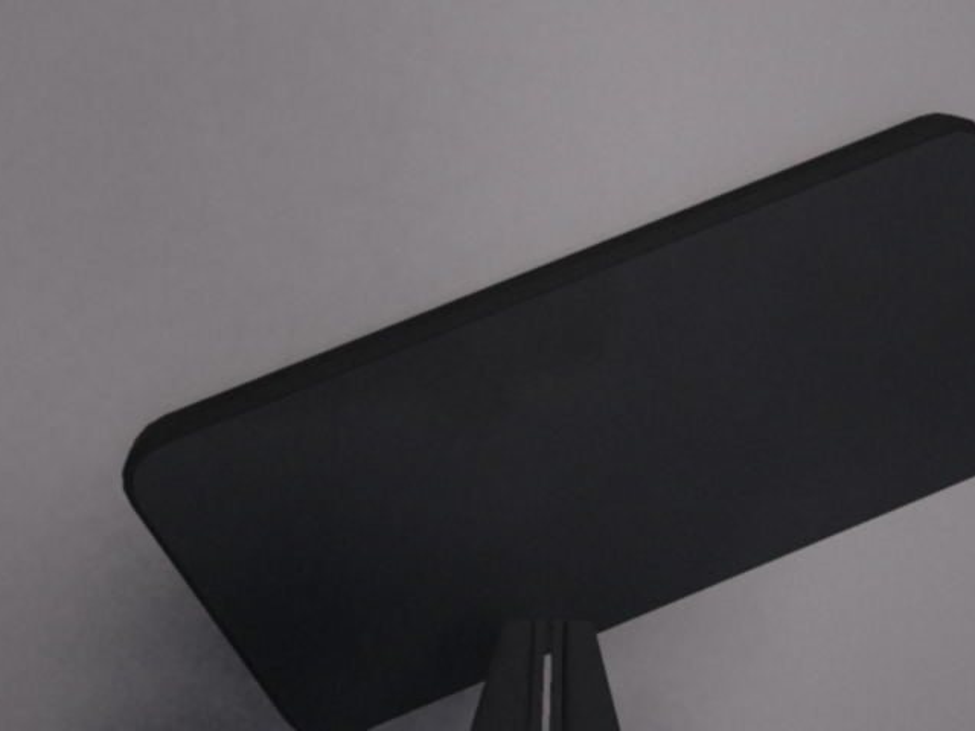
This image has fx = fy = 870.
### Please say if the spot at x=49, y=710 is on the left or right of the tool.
My answer: left.

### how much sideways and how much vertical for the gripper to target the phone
Shift 8 mm right and 12 mm up.

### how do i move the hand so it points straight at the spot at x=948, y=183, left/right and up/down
The move is 65 mm right and 51 mm up.

